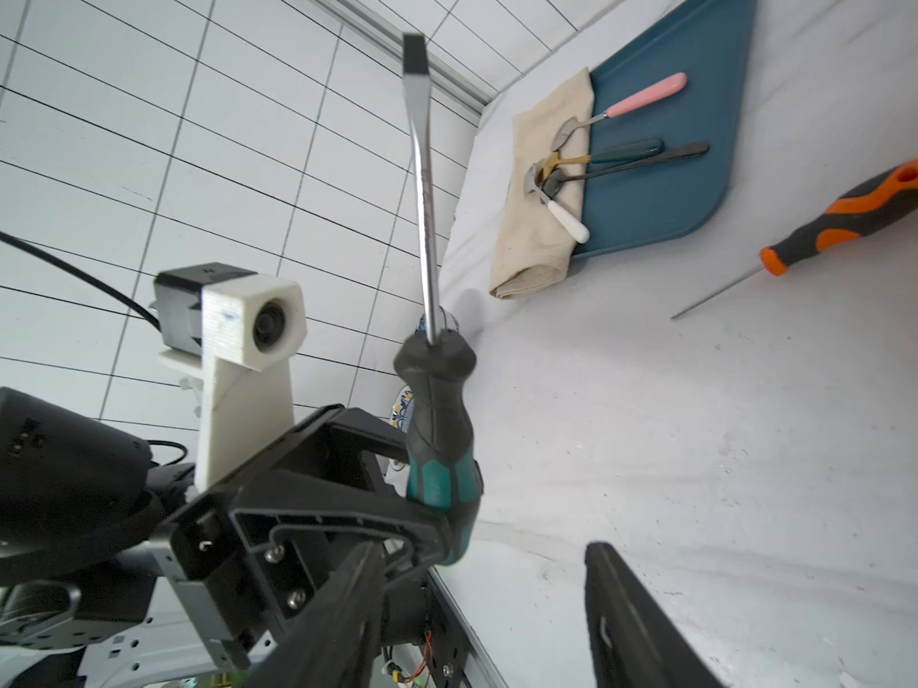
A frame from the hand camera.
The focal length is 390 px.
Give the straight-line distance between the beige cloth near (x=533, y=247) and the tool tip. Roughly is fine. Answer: 393 millimetres
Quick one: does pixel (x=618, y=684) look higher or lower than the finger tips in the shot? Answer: lower
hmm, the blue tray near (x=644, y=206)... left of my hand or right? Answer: right
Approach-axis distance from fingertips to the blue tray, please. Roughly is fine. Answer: 316 millimetres
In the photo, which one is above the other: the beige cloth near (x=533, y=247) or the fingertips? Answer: the beige cloth near (x=533, y=247)
